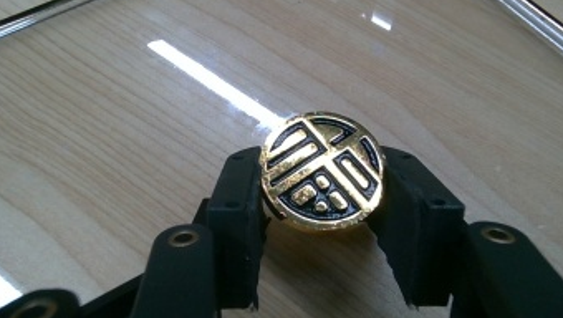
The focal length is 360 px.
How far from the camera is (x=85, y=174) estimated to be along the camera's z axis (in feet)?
0.391

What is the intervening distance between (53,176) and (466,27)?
0.556ft

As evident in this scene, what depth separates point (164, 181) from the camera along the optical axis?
119 mm

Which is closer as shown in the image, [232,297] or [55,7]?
[232,297]

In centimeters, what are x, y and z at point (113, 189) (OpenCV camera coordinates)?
(-5.4, 1.0, 11.7)

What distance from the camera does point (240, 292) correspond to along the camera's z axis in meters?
0.072

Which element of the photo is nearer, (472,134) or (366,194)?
(366,194)

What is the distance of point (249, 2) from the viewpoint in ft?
0.501

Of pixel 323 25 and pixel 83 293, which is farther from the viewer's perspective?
pixel 323 25

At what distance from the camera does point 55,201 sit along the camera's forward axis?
115mm

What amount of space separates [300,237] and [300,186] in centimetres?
3.5

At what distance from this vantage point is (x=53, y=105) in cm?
12.9

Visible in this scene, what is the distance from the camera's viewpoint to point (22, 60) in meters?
0.137

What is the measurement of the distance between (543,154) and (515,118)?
0.016 meters

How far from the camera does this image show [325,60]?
0.142 metres

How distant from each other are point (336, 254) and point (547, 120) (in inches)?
3.84

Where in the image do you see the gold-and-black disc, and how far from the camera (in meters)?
(322,173), 0.084 meters

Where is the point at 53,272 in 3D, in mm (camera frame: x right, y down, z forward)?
(-67, 33, 107)
